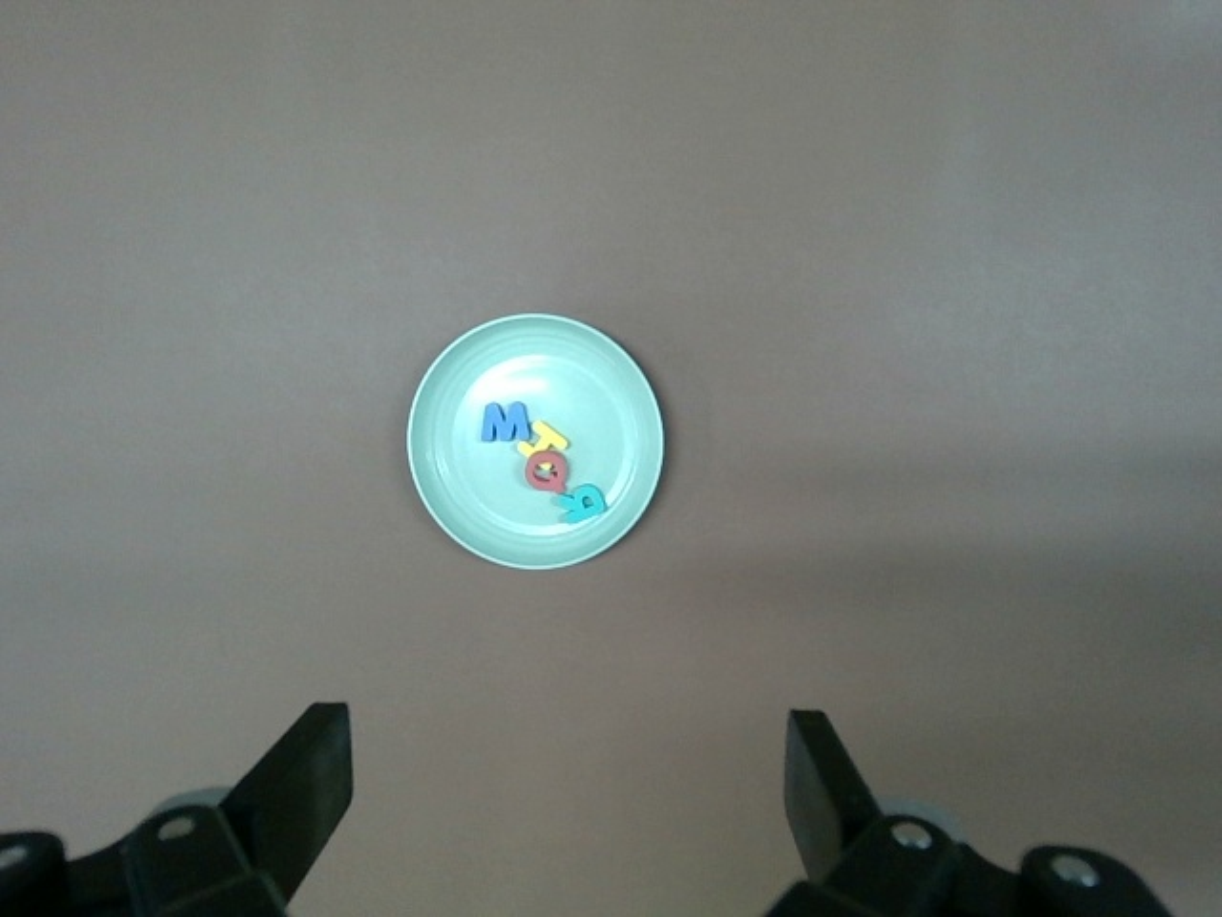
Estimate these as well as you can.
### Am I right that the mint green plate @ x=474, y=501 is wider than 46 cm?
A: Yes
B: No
B

